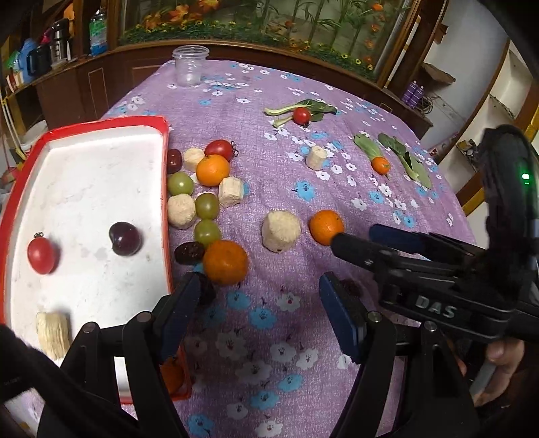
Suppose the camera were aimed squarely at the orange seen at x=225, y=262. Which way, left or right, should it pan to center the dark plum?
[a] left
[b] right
[a] left
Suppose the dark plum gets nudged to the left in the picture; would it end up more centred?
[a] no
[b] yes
[a] no
